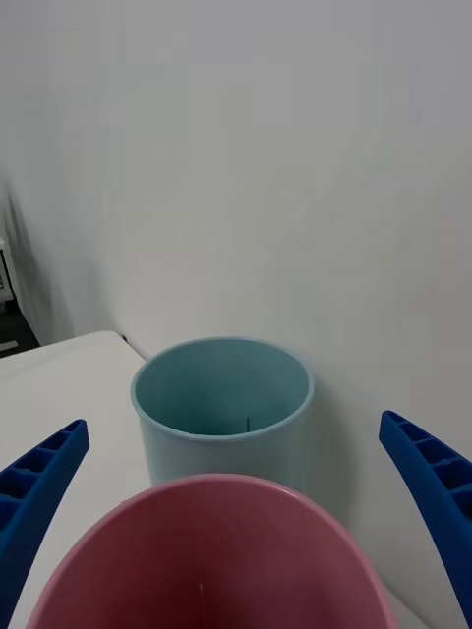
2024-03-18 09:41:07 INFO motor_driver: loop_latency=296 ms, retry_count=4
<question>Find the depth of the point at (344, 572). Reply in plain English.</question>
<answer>That's 209 mm.</answer>
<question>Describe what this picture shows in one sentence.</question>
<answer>Two open round containers, a pinkish-red one in front of a light blue one, sit near a plain white wall, with blue gripper fingers at both sides.</answer>
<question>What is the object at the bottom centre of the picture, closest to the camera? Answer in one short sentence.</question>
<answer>It is a pinkish-red, open-topped cup or container.</answer>
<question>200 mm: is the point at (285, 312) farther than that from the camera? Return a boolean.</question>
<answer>True</answer>
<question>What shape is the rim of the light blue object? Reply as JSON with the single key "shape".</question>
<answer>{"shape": "round"}</answer>
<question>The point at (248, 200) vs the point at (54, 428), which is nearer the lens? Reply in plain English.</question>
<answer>The point at (248, 200) is closest.</answer>
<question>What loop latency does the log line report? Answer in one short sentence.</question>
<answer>The loop latency reported is 296 ms.</answer>
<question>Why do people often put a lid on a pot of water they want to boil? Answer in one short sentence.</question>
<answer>A lid traps heat so the water boils faster.</answer>
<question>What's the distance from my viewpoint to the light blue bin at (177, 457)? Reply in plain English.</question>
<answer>It's about 304 mm away.</answer>
